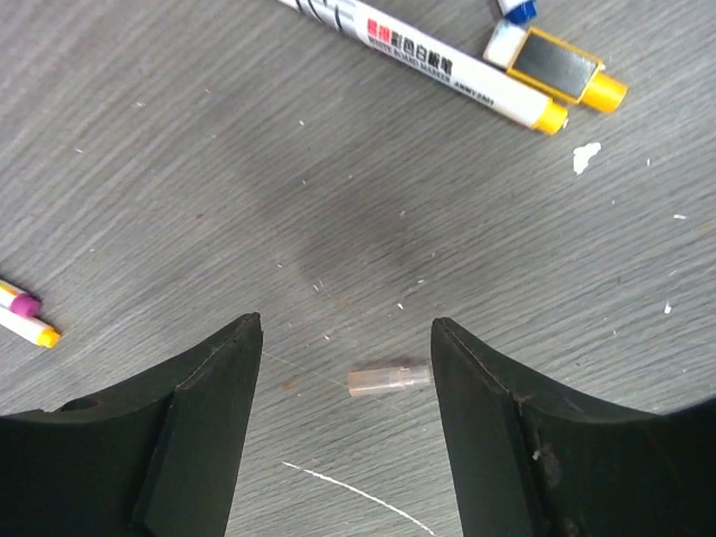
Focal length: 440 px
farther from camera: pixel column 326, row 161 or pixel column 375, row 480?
pixel column 375, row 480
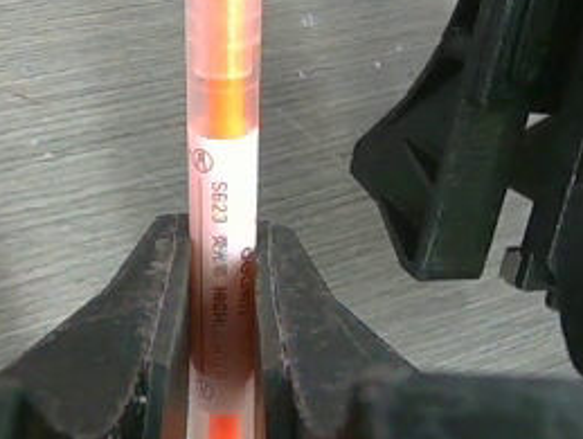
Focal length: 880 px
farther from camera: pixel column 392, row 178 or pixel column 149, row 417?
pixel column 392, row 178
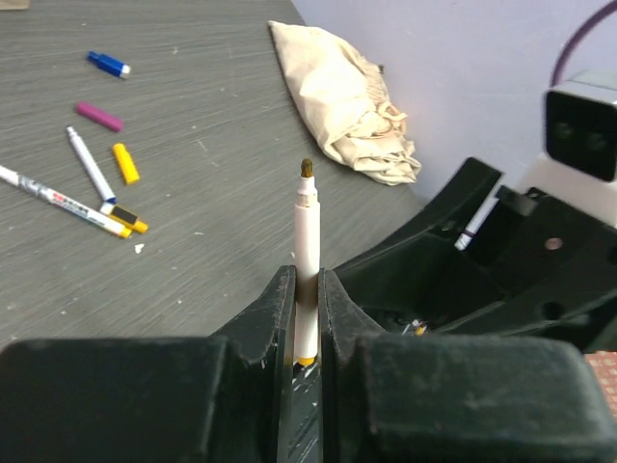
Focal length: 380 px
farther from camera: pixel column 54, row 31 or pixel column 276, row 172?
pixel column 276, row 172
